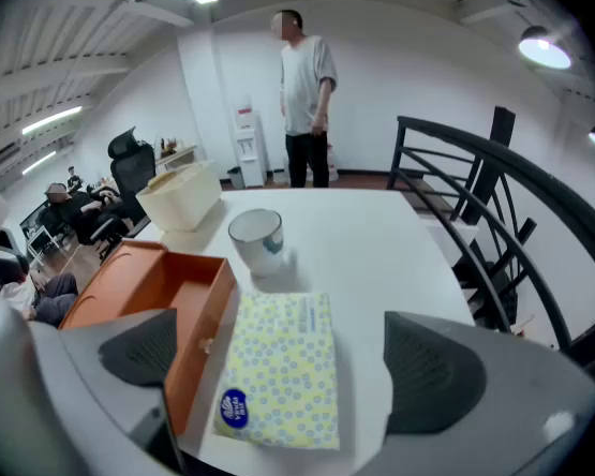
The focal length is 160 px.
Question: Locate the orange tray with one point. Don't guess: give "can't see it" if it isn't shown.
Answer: (157, 289)

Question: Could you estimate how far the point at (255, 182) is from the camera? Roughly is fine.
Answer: around 245cm

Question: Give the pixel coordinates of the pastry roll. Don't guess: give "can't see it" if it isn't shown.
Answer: can't see it

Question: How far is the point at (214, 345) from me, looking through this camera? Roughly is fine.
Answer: around 18cm

